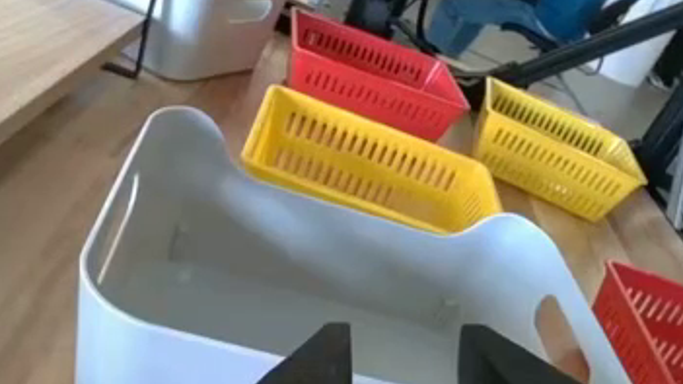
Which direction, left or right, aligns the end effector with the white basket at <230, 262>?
Left.
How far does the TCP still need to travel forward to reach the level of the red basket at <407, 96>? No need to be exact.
0.42 m.
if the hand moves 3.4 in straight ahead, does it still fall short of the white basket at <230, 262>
Yes.
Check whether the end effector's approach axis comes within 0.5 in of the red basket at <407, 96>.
No.
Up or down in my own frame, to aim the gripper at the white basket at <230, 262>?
Down.
